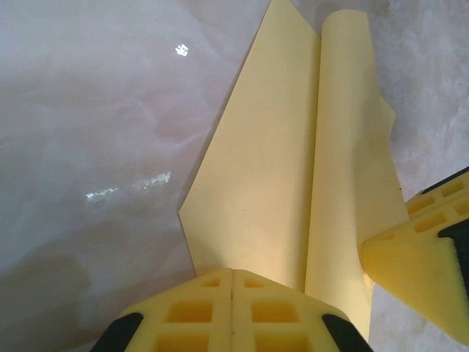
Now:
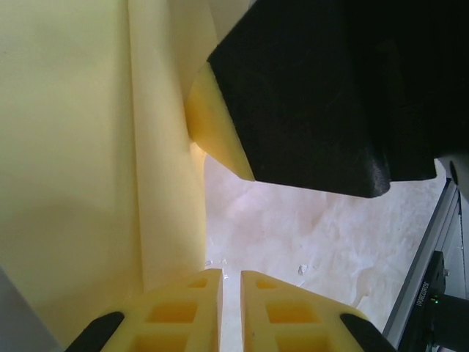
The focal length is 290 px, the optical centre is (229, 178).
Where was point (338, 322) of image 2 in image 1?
on the gripper
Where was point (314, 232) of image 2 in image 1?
[424, 333]
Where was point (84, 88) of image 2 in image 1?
[284, 219]
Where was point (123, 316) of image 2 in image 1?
on the gripper
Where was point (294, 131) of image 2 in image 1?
out of view
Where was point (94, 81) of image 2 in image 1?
[290, 212]
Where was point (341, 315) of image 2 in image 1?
on the gripper
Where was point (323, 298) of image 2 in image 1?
on the gripper
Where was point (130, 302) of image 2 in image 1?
on the gripper
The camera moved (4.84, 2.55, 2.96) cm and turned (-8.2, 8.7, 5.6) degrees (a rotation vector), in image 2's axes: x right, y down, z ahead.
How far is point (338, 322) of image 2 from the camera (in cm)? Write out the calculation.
Match in image 1: it moves with the camera, so can't triangulate
Depth ≈ 6.1 cm
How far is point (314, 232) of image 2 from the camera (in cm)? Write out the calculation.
Match in image 1: (424, 333)
Lens distortion: small
Corrected for the turn = (424, 333) rotated by (8.2, -8.7, -5.6) degrees = (367, 258)
Disparity in x = 367 - 314 = 53 px
Pixels from centre = 367 - 229 = 138 px
Depth = (focal length × move right - pixels from centre × move ahead) / disparity = (290 × 4.84 - 138 × 2.96) / 53 = (1403.6 - 408.48) / 53 = 995.12 / 53 = 18.8 cm
